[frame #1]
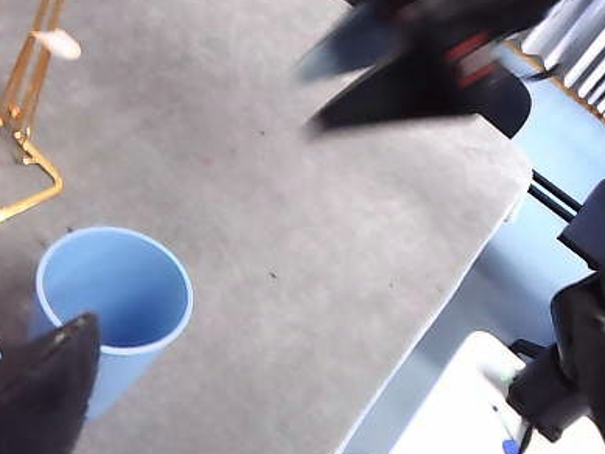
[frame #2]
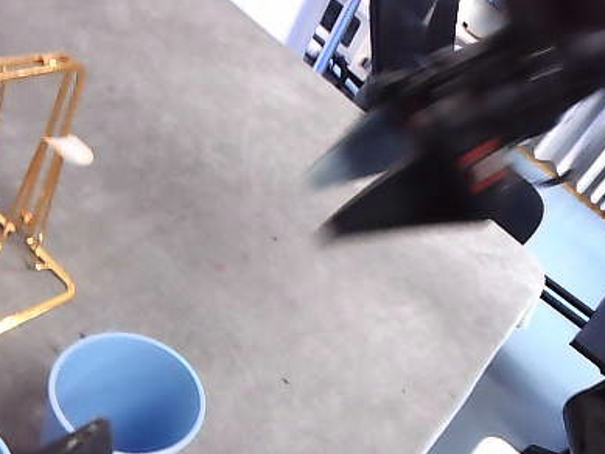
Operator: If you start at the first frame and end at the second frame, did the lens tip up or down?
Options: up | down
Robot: up
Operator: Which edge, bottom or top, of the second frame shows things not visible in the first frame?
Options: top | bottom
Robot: top
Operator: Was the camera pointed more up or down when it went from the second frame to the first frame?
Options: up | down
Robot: down
